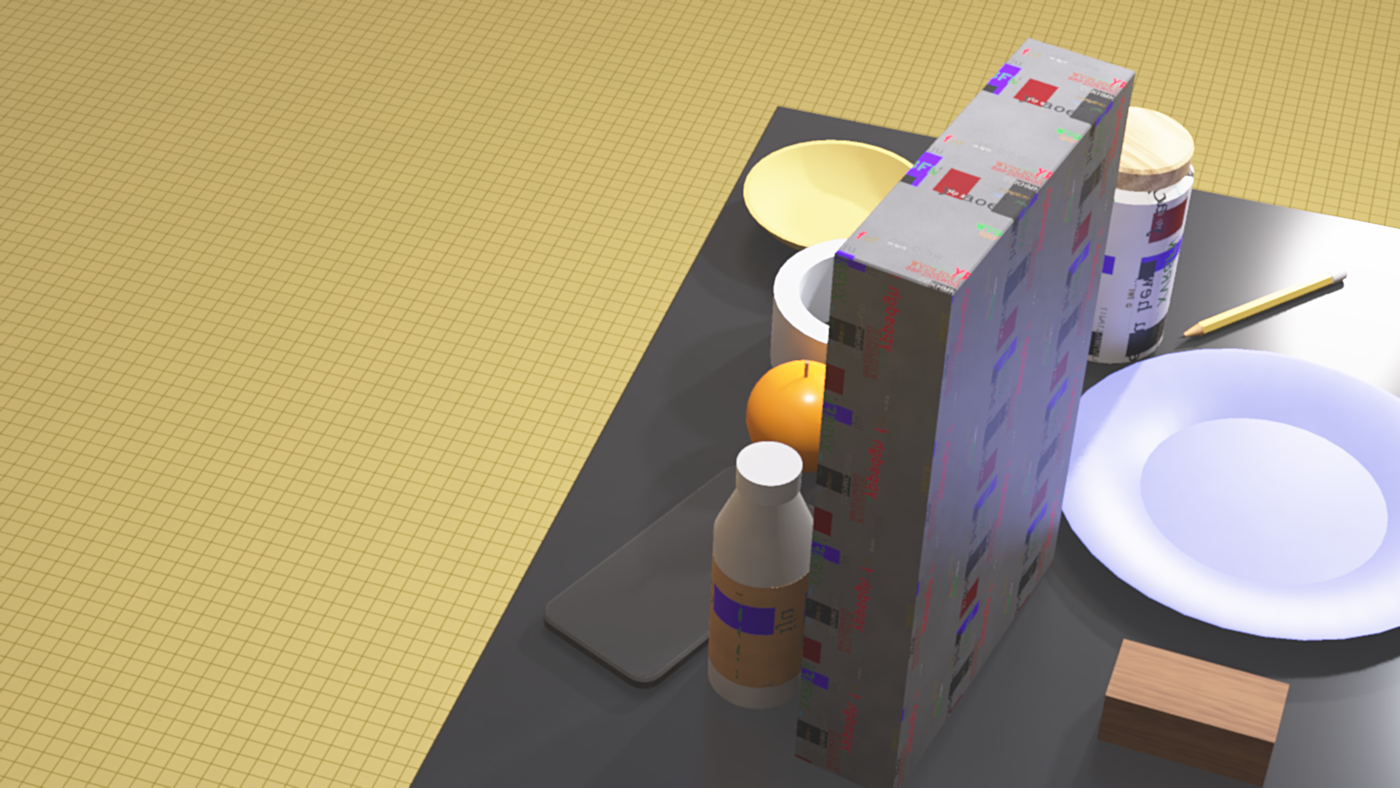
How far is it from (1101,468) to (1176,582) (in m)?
0.092

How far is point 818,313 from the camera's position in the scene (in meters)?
1.408

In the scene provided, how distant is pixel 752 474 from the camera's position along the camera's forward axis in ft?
3.627

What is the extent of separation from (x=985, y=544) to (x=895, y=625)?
0.268 ft

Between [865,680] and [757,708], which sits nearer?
[865,680]

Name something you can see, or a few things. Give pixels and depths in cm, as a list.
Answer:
- block [1192, 712]: 114.7 cm
- bowl [820, 189]: 151.1 cm

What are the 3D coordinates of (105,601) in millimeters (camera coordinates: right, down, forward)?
(-567, 198, 2305)

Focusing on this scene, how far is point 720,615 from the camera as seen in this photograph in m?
1.156

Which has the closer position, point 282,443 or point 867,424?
point 867,424

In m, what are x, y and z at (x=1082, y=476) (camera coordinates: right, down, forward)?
(0.206, 0.044, 1.302)

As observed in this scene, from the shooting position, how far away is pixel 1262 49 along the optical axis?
3.117 m

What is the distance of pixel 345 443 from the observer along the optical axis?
8.160 ft

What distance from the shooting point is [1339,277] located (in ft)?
4.771

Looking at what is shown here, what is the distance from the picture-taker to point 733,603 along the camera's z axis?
1143mm

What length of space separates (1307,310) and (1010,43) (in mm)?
1721

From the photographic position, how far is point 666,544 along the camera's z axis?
1258 mm

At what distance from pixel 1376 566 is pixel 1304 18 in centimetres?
205.0

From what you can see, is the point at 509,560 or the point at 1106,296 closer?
the point at 1106,296
